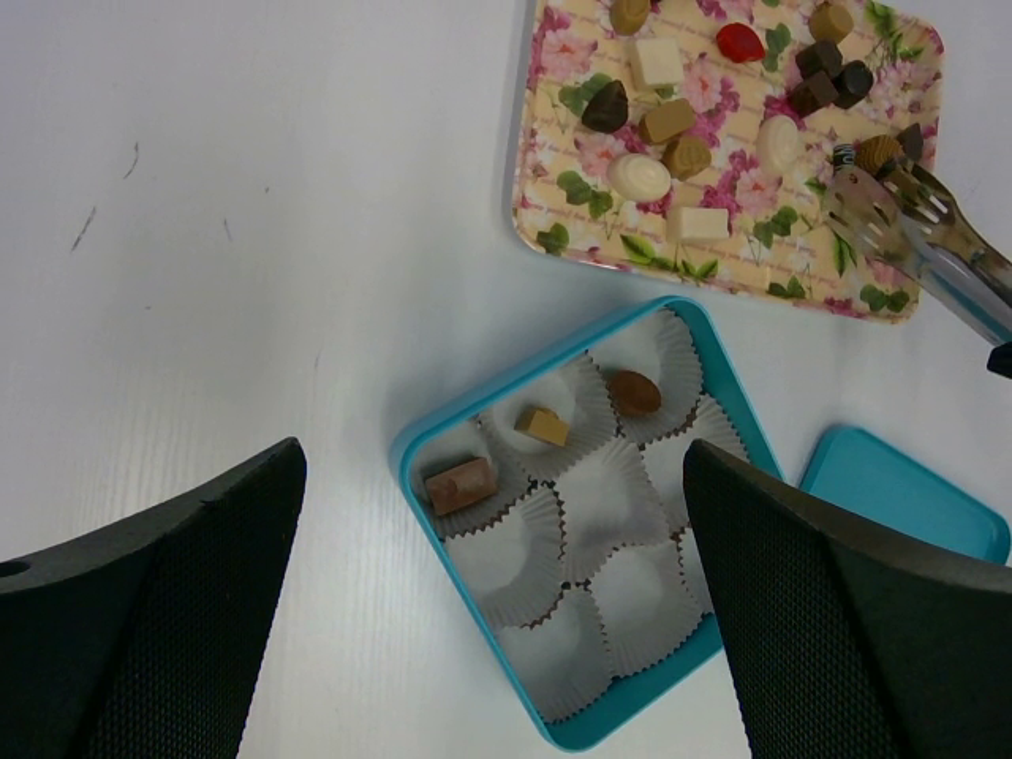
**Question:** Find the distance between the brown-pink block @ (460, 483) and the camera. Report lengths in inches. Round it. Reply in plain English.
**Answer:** From where the picture was taken, the brown-pink block @ (460, 483) is about 13 in away.

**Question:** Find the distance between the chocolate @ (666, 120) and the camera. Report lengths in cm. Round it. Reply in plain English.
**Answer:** The distance from the camera to the chocolate @ (666, 120) is 36 cm.

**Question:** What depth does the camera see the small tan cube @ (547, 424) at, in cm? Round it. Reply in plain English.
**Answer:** In this image, the depth of the small tan cube @ (547, 424) is roughly 34 cm.

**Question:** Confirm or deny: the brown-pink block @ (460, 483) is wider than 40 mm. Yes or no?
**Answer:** no

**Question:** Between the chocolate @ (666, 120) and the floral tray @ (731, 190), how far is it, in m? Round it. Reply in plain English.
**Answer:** A straight line from the floral tray @ (731, 190) to the chocolate @ (666, 120) would be 0.07 m long.

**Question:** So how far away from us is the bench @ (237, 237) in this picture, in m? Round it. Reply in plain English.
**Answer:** Along the camera's viewing axis, the bench @ (237, 237) is 0.32 m out.

